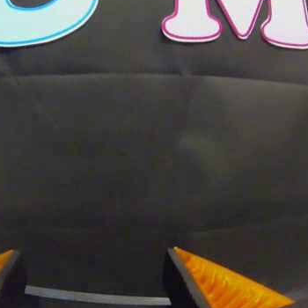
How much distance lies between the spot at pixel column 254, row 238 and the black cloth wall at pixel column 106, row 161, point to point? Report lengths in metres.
Roughly 0.466 metres in a straight line.
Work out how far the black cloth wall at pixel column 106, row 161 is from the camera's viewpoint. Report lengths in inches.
It's about 22.3 inches away.
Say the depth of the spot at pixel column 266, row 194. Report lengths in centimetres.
Estimated at 66.3 centimetres.
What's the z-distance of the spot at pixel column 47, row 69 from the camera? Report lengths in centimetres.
Its depth is about 47.4 centimetres.
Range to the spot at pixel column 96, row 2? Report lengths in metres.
Roughly 0.441 metres.
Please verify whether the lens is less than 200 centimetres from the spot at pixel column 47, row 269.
Yes.
